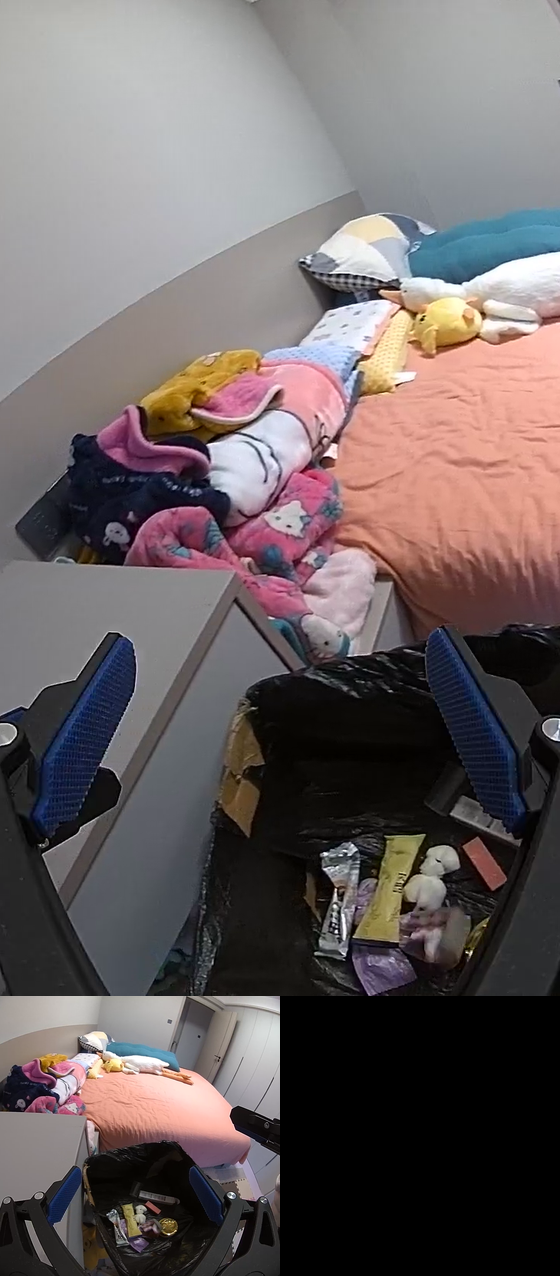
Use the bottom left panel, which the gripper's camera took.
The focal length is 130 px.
distance camera to the black bag near column 163, row 1151: 18 inches
distance camera to pixel column 238, row 1078: 61 inches
distance camera to the orange bed near column 153, row 1108: 36 inches
distance camera to pixel column 56, row 1070: 22 inches
distance camera to the red-brown box near column 153, row 1207: 18 inches
distance camera to the yellow sachet near column 131, row 1220: 15 inches
